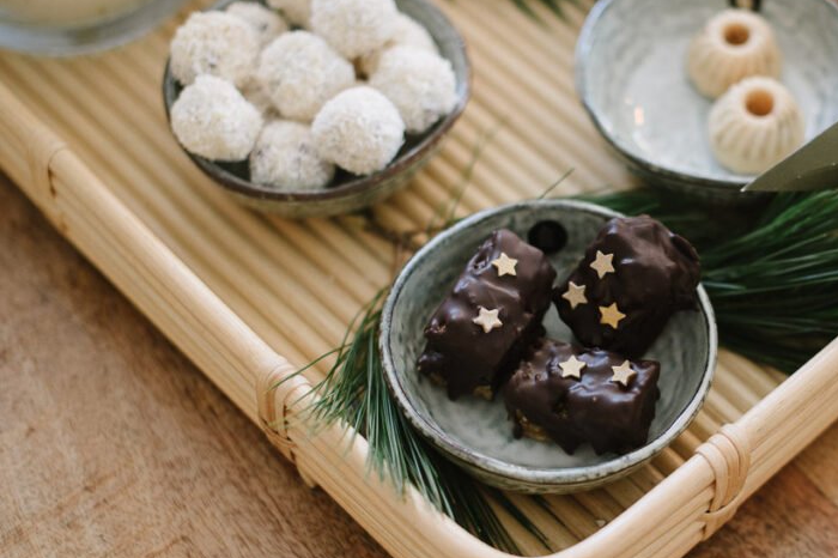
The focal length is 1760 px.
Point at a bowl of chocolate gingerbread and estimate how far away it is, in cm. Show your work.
Pixel: (551, 344)
Endpoints: (381, 352), (715, 334)
Apparent size = sqrt((715 - 381)^2 + (352 - 334)^2) = 334 px
Real size: about 11.8 cm
Distance from the camera = focal length * real size / apparent size = 1760 * 11.8 / 334 = 62.2 cm
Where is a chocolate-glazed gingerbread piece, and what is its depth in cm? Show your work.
Pixel: (489, 317)
Endpoints: (448, 394), (529, 246)
Apparent size = sqrt((529 - 448)^2 + (394 - 246)^2) = 169 px
Real size: about 6.0 cm
Distance from the camera = focal length * real size / apparent size = 1760 * 6.0 / 169 = 62.5 cm
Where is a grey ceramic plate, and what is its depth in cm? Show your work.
Pixel: (490, 419)
Endpoints: (384, 311), (693, 417)
Apparent size = sqrt((693 - 384)^2 + (417 - 311)^2) = 327 px
Real size: about 11.7 cm
Distance from the camera = focal length * real size / apparent size = 1760 * 11.7 / 327 = 63.0 cm
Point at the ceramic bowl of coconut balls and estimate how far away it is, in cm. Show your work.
Pixel: (314, 84)
Endpoints: (167, 114), (466, 55)
Apparent size = sqrt((466 - 167)^2 + (114 - 55)^2) = 305 px
Real size: about 11.6 cm
Distance from the camera = focal length * real size / apparent size = 1760 * 11.6 / 305 = 66.9 cm
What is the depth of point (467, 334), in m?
0.612
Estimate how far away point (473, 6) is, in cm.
77.6
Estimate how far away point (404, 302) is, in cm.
63.7
